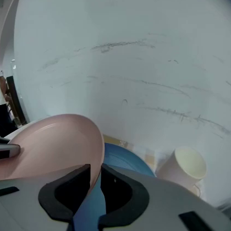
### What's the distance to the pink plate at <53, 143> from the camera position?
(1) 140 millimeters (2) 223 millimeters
1

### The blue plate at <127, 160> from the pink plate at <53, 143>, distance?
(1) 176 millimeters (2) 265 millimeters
1

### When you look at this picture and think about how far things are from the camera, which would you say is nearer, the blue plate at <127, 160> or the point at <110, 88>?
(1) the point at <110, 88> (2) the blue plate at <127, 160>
2

